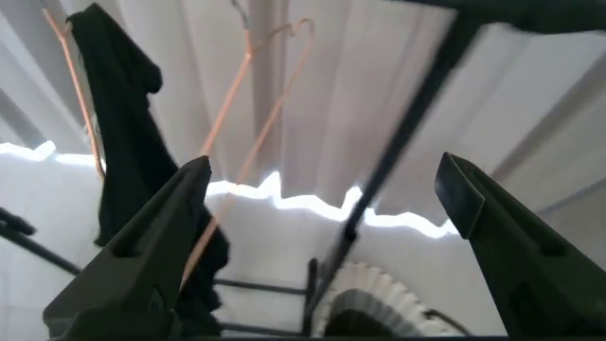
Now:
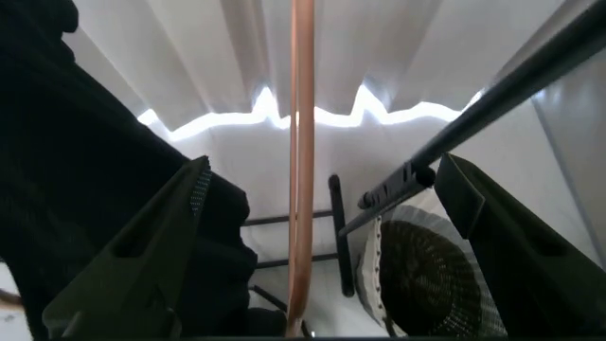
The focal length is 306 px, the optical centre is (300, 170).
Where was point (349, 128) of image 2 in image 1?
[336, 221]
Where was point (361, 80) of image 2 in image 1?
[352, 181]
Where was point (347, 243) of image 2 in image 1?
[311, 327]
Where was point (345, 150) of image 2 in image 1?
[330, 238]
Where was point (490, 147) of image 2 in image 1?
[465, 268]
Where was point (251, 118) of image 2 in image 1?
[256, 193]
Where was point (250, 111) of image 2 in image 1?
[257, 187]
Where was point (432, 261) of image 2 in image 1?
out of view
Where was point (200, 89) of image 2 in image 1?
[221, 159]
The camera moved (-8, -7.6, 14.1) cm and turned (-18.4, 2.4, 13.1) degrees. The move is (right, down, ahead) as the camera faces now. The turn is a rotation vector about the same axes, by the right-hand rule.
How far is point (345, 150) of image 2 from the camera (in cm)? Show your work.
Same point in image 1: (330, 238)
Lens distortion: small
With the camera's turn undone = (330, 238) rotated by (18.4, -2.4, -13.1) degrees = (320, 132)
Shift in x = 320 - 345 = -25 px
Pixels from centre = 320 - 300 = 20 px
Depth = (focal length · move right - pixels from centre · move ahead) / shift = (306 · (-8) - 20 · 14.1) / (-25) = (-2448 - 282) / (-25) = -2730 / (-25) = 109.2 cm
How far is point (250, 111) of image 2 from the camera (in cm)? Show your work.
Same point in image 1: (257, 187)
Lens distortion: small
With the camera's turn undone = (257, 187) rotated by (18.4, -2.4, -13.1) degrees = (236, 99)
Shift in x = 236 - 250 = -14 px
Pixels from centre = 236 - 300 = -64 px
Depth = (focal length · move right - pixels from centre · move ahead) / shift = (306 · (-8) - (-64) · 14.1) / (-14) = (-2448 - (-902.4)) / (-14) = -1545.6 / (-14) = 110.4 cm
